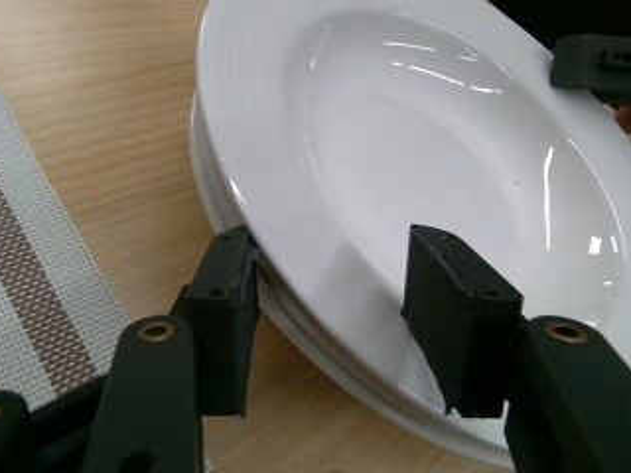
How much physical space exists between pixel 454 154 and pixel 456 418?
0.143 m

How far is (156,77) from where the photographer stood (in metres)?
0.196

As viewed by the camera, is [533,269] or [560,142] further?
[560,142]

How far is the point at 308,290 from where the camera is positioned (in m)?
0.095

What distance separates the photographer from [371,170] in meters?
0.183

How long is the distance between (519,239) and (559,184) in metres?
0.035

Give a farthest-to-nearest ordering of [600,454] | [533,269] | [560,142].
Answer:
[560,142] → [533,269] → [600,454]

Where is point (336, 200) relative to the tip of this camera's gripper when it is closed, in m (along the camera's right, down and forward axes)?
(0.004, -0.022, 0.053)

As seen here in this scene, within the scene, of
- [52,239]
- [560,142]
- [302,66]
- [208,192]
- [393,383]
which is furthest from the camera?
[560,142]

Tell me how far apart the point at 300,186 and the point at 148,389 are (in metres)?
0.071

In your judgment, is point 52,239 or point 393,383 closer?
point 393,383

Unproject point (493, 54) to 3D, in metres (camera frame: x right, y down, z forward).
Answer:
(0.088, -0.090, 0.214)

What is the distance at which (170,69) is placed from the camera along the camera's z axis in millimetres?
203

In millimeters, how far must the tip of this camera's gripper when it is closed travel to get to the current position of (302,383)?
52

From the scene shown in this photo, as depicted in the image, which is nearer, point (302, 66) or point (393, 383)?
point (393, 383)

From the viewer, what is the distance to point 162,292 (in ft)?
0.463

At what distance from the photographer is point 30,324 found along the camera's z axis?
120 millimetres

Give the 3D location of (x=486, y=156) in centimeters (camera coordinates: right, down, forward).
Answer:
(8.4, -3.9, 21.4)

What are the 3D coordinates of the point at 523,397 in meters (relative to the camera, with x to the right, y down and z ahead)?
(0.033, 0.025, 0.068)

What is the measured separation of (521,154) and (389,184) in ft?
0.261

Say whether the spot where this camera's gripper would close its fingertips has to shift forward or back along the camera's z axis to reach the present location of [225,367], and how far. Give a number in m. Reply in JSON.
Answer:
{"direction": "back", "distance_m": 0.041}

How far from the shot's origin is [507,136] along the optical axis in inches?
8.52

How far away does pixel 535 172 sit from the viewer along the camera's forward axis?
0.706 feet

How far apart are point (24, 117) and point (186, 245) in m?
0.080

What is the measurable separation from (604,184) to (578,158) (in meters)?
0.016

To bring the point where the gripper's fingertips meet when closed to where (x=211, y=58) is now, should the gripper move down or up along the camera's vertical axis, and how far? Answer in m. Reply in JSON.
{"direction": "up", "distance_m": 0.059}

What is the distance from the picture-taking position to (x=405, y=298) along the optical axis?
0.101 m
